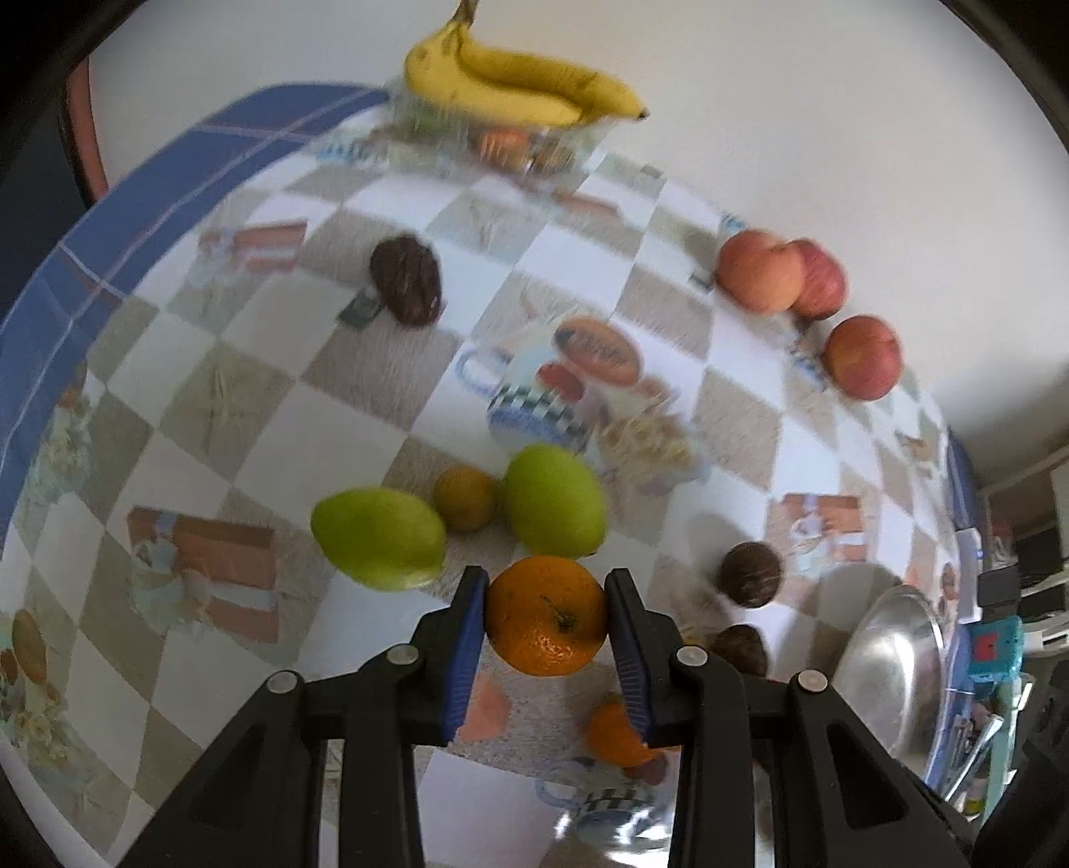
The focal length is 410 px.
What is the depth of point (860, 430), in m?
0.283
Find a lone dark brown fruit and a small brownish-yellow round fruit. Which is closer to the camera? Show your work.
Lone dark brown fruit: pixel (405, 281), depth ≈ 18.3 cm
Small brownish-yellow round fruit: pixel (464, 498), depth ≈ 16.2 cm
Depths: 16.2 < 18.3
Answer: small brownish-yellow round fruit
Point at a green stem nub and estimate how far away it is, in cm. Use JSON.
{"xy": [567, 622], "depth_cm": 10.7}
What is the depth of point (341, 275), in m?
0.202
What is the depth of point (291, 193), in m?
0.213
